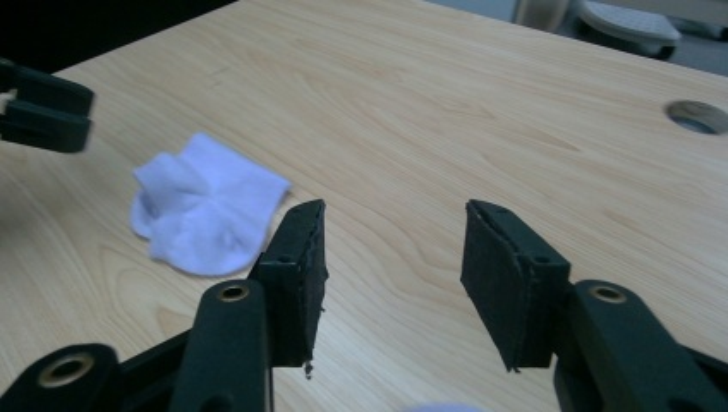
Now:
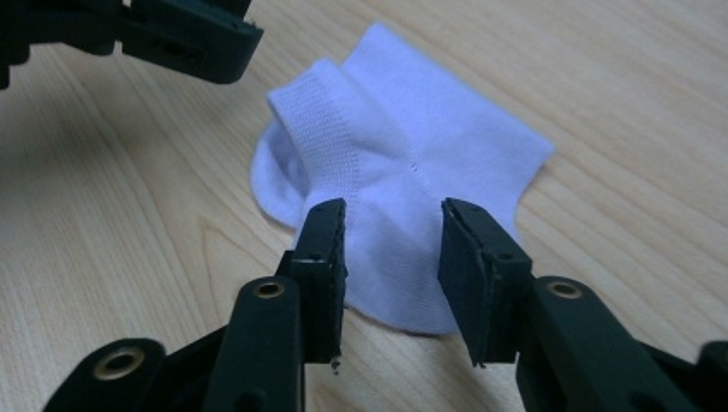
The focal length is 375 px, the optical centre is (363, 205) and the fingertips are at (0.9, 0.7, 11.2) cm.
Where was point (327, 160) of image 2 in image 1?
[166, 200]
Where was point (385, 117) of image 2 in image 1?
[197, 176]
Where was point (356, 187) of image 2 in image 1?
[183, 212]
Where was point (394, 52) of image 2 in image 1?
[207, 146]
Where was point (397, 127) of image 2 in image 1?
[204, 181]
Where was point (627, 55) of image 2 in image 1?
[348, 136]
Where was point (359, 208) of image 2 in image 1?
[185, 222]
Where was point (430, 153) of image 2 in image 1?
[220, 191]
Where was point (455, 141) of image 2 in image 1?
[236, 185]
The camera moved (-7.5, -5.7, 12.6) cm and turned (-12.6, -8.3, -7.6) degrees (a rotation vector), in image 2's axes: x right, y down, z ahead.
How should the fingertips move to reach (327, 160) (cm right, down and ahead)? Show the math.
Match in image 1: (166, 200)
Lens distortion: small
Without the rotation = (166, 200) rotated by (12.6, 8.3, 7.6) degrees = (233, 97)
Shift in x = 233 - 327 = -94 px
Pixels from centre = 233 - 363 = -130 px
Depth = (focal length * move right - pixels from centre * move ahead) / shift = (375 * (-7.5) - (-130) * 12.6) / (-94) = (-2812.5 - (-1638)) / (-94) = -1174.5 / (-94) = 12.5 cm
Right of the camera = (x - centre x) * depth / focal length = (327 - 363) * 12.5 / 375 = -1.2 cm
Down from the camera = (y - centre y) * depth / focal length = (160 - 205) * 12.5 / 375 = -1.5 cm
Offset = (right, down, depth) - fingertips = (-1.2, -1.5, 12.5) - (0.9, 0.7, 11.2) = (-2.1, -2.2, 1.3) cm
Would closing now pinch that exact spot? no
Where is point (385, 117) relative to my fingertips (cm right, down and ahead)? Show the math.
Match in image 1: (197, 176)
Lens distortion: small
Without the rotation = (197, 176) rotated by (12.6, 8.3, 7.6) degrees = (263, 76)
Shift in x = 263 - 385 = -122 px
Pixels from centre = 263 - 363 = -100 px
Depth = (focal length * move right - pixels from centre * move ahead) / shift = (375 * (-7.5) - (-100) * 12.6) / (-122) = (-2812.5 - (-1260)) / (-122) = -1552.5 / (-122) = 12.7 cm
Right of the camera = (x - centre x) * depth / focal length = (385 - 363) * 12.7 / 375 = 0.7 cm
Down from the camera = (y - centre y) * depth / focal length = (117 - 205) * 12.7 / 375 = -3.0 cm
Offset = (right, down, depth) - fingertips = (0.7, -3.0, 12.7) - (0.9, 0.7, 11.2) = (-0.2, -3.7, 1.5) cm
Would closing now pinch that exact spot? no
